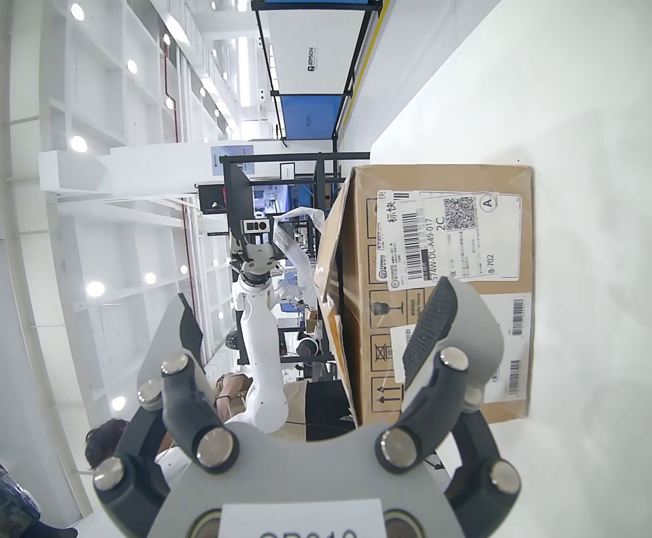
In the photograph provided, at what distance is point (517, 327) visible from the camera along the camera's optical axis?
21.7 centimetres

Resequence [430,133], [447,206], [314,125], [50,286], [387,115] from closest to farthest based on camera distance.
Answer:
1. [447,206]
2. [430,133]
3. [387,115]
4. [50,286]
5. [314,125]

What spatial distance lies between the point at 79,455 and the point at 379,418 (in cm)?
495.5

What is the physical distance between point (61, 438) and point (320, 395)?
4.233 metres

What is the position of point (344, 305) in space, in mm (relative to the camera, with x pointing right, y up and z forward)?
(26, -39, 261)

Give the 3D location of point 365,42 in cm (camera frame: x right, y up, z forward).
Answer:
(51.0, 245.3, 251.4)

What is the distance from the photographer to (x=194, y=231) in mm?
5565

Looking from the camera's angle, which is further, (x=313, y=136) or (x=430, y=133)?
(x=313, y=136)

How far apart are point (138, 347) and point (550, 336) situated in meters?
5.594

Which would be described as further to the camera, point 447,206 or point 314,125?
point 314,125

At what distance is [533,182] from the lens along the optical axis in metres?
0.212

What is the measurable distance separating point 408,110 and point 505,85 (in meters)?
0.255

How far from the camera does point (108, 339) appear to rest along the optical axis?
381.5cm

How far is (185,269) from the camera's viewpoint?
19.009 feet

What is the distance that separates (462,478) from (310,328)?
110.8 cm

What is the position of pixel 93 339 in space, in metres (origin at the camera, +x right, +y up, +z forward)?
(-3.315, -1.031, 3.539)

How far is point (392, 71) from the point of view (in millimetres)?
1947

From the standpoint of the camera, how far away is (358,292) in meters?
0.212

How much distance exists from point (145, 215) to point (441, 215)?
5771mm

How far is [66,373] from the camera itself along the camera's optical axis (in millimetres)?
2947

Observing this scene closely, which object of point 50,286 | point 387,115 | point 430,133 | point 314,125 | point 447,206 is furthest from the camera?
point 314,125

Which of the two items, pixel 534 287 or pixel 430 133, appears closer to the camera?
pixel 534 287

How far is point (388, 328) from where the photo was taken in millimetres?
212
